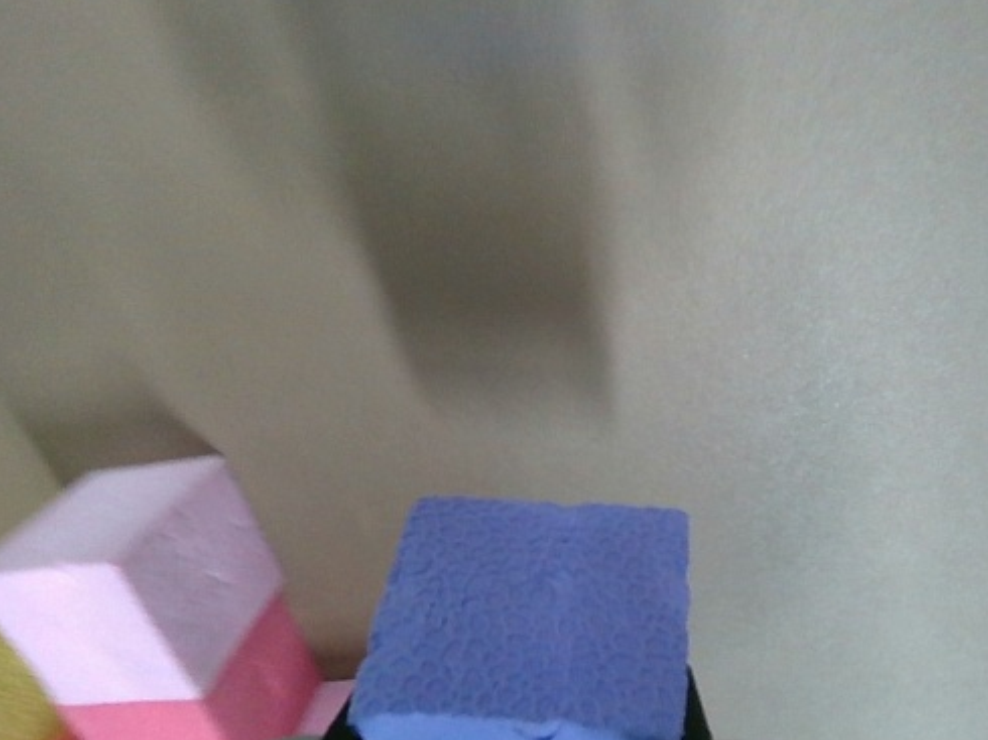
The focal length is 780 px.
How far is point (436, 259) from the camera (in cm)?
23.8
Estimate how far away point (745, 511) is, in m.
0.270
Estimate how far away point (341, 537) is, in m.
0.300
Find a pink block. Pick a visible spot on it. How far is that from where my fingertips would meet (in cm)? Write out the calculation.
Where the fingertips would meet: pixel (530, 727), depth ≈ 16.4 cm
Pink block: pixel (126, 593), depth ≈ 24.1 cm
Ahead = object depth - fingertip depth = 24.1 - 16.4 = 7.7 cm
Right of the fingertips ≈ -13.0 cm
Down from the fingertips ≈ -1.2 cm
Total distance = √(ahead² + right² + down²) = √(7.7² + (-13.0)² + (-1.2)²) = 15.2 cm
